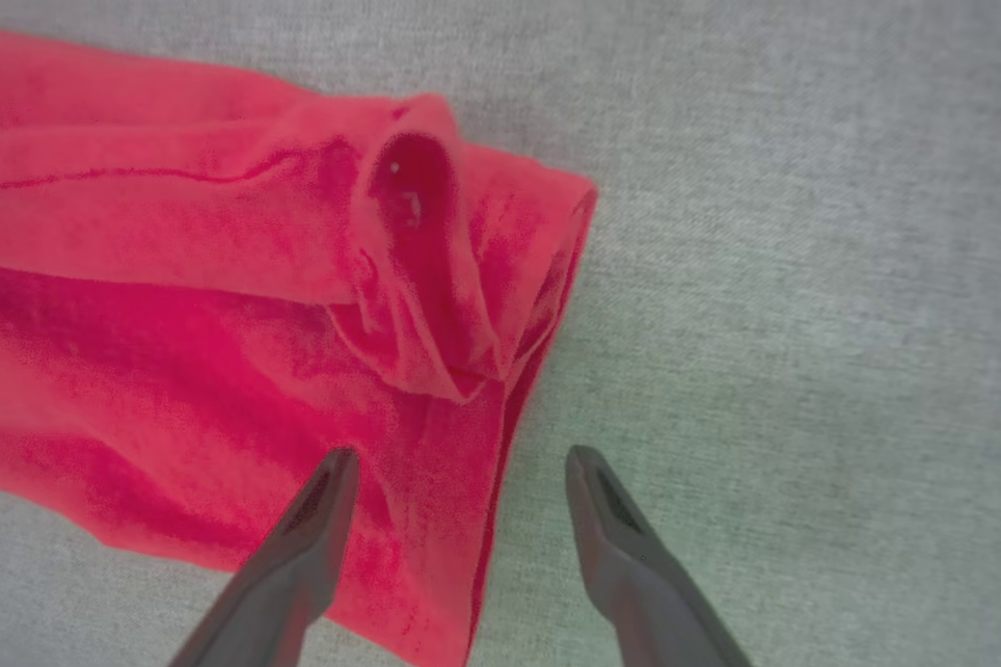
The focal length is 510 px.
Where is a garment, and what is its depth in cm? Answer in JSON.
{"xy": [166, 273], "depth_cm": 11.5}
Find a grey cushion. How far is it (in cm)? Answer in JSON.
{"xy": [831, 372], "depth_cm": 11.4}
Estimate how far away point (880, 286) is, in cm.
11.0
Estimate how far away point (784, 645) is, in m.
0.123
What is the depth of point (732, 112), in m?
0.111
